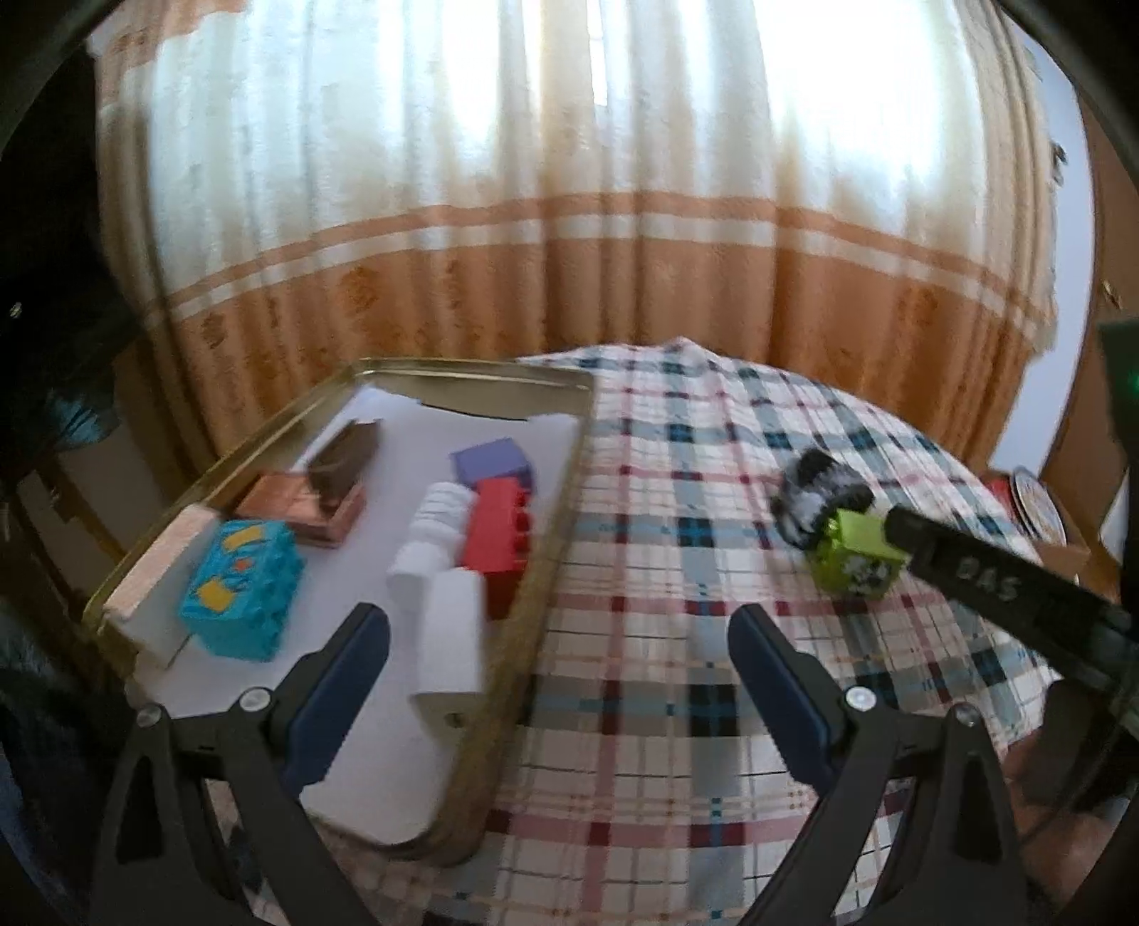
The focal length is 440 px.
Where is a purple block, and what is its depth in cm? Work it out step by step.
Pixel: (493, 462)
Opposite edges: (450, 459), (532, 466)
Size in the image = √((532 - 450)² + (466 - 459)²) = 82 px
Real size ≈ 4.9 cm
Distance from the camera = focal length · real size / size in the image = 440 · 4.9 / 82 = 26.3 cm
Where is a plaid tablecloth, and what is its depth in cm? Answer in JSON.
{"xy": [677, 570], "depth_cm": 21.3}
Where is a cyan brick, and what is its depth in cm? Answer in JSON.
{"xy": [243, 592], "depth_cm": 14.4}
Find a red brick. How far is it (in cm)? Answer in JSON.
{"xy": [499, 542], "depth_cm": 17.7}
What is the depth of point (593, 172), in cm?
46.4
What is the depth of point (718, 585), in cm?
20.3
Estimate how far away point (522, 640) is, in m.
0.140
